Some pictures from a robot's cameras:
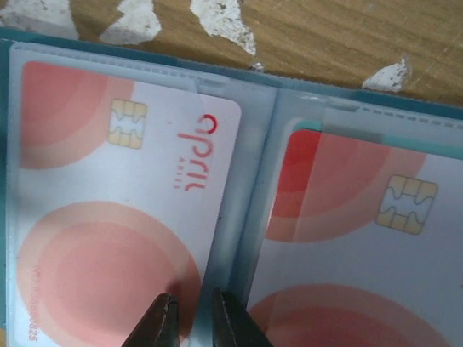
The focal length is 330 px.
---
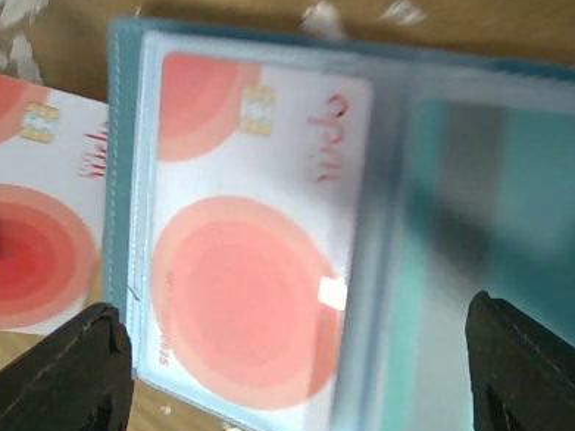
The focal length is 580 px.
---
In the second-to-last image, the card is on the left.
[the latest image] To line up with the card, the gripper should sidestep left.
